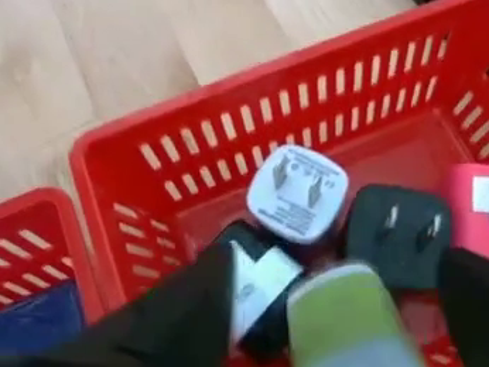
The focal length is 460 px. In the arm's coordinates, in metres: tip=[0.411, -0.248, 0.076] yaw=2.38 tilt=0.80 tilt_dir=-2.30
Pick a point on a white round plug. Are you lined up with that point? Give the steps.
White round plug: pixel (297, 196)
Going straight down, the gripper lands at: (333, 266)
Gap right in the image ≈ -0.009 m
Gap up in the image ≈ 0.024 m
Image right, in the arm's axes = (cos(yaw), sin(yaw)) = (cos(2.38), sin(2.38)) = (-0.724, 0.690)
Image up, in the arm's axes = (-sin(yaw), cos(yaw)) = (-0.690, -0.724)
Move = gap right × image right + gap up × image up = -0.009 × (-0.724, 0.690) + 0.024 × (-0.690, -0.724) = (-0.010, -0.024) m
Goal = tip + move = (0.411, -0.248) + (-0.010, -0.024) = (0.401, -0.272) m
Length of the move = √((-0.010)² + (-0.024)²) = 0.026 m
Lined up (within 0.02 m)? 0.026 ≥ 0.02, so no
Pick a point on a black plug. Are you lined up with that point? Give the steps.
Black plug: pixel (397, 232)
Going straight down, the gripper lands at: (333, 266)
Gap right in the image ≈ 0.019 m
Gap up in the image ≈ 0.013 m
Image right, in the arm's axes = (cos(yaw), sin(yaw)) = (cos(2.38), sin(2.38)) = (-0.724, 0.690)
Image up, in the arm's axes = (-sin(yaw), cos(yaw)) = (-0.690, -0.724)
Move = gap right × image right + gap up × image up = 0.019 × (-0.724, 0.690) + 0.013 × (-0.690, -0.724) = (-0.023, 0.004) m
Goal = tip + move = (0.411, -0.248) + (-0.023, 0.004) = (0.388, -0.244) m
Length of the move = √((-0.023)² + 0.004²) = 0.023 m
Lined up (within 0.02 m)? 0.023 ≥ 0.02, so no
